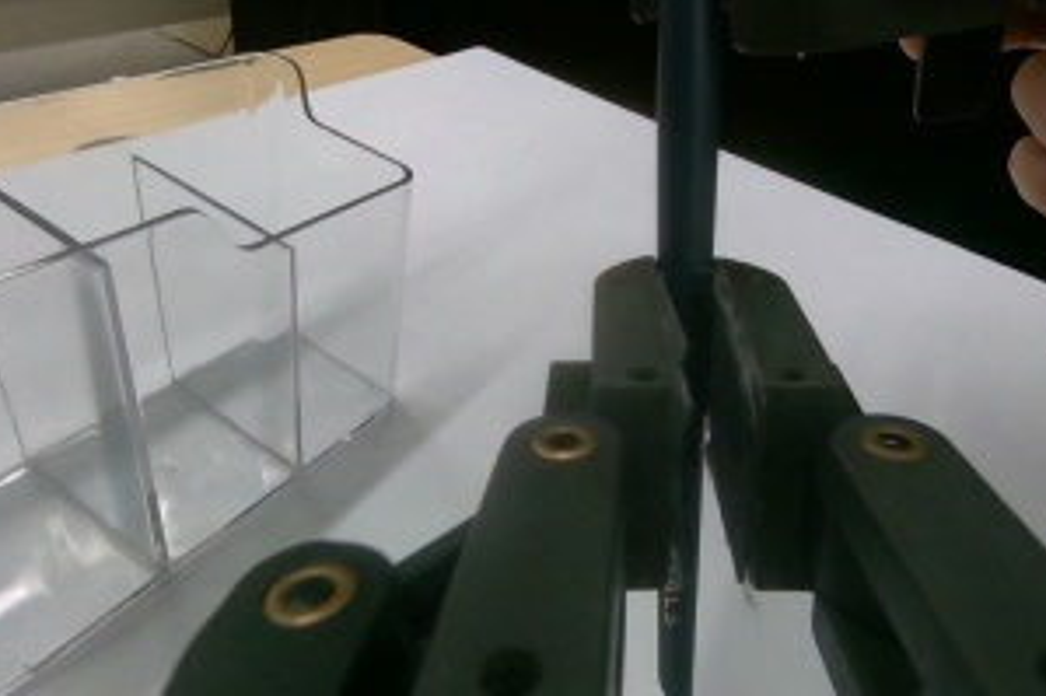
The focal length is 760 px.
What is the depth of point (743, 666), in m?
0.202
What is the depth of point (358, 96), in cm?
44.0
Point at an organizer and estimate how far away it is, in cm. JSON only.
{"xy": [134, 267], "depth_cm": 14.1}
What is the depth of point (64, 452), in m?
0.146
